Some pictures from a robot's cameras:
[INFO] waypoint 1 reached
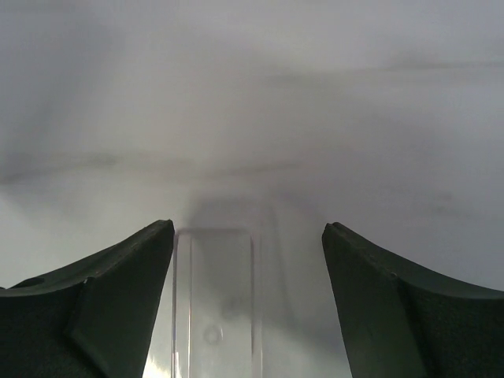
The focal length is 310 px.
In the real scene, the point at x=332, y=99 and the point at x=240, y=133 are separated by 0.05 metres, point to point.
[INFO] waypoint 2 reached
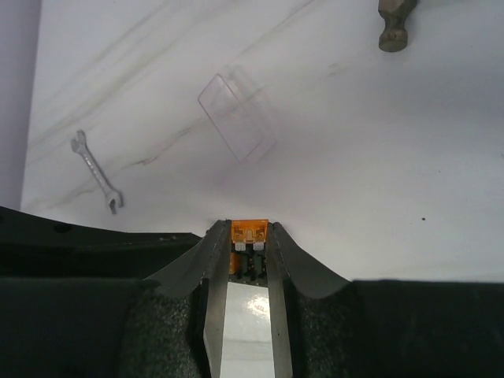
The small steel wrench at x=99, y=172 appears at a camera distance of 0.47 metres.
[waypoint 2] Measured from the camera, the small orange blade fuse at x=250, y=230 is 0.15 metres away.
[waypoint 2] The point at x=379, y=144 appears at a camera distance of 0.24 metres.
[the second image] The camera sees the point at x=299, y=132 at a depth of 0.28 metres.
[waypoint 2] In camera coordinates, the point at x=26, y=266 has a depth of 0.16 metres.
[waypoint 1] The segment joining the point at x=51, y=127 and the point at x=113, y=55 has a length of 0.06 metres.
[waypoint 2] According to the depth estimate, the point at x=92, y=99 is 0.49 metres from the camera.
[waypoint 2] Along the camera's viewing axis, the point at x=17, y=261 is 0.16 metres out.
